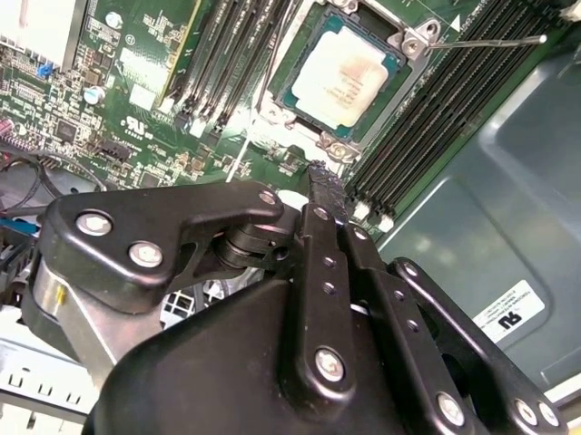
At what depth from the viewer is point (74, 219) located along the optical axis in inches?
2.69

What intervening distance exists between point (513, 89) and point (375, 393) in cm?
20.7

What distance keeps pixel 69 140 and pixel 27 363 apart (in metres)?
0.146

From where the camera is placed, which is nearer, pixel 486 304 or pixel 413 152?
pixel 486 304

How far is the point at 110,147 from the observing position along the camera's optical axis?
0.762ft

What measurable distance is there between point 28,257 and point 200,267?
6.74 inches

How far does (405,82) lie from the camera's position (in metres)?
0.204

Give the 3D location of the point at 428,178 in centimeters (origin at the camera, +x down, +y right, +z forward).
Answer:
(-2.5, 9.2, 23.7)

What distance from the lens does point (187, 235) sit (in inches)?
3.44

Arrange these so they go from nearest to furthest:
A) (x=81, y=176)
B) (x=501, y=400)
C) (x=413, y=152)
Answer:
(x=501, y=400)
(x=413, y=152)
(x=81, y=176)

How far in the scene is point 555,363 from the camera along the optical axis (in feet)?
0.419

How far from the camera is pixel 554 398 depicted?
4.63 inches

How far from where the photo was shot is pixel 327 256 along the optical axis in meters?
0.096

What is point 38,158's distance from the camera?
237 mm

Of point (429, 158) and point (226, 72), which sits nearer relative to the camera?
point (226, 72)

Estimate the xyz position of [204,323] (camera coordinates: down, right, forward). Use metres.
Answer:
(0.020, -0.016, 0.067)

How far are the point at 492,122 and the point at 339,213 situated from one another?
141 mm

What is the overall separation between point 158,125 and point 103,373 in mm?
187

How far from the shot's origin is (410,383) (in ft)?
0.225

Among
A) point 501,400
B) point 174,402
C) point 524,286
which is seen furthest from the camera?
point 524,286

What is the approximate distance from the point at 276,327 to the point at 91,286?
37 millimetres

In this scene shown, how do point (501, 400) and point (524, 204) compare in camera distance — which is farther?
point (524, 204)

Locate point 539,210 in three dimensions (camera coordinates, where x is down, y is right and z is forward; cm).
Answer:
(-0.2, 11.2, 16.0)
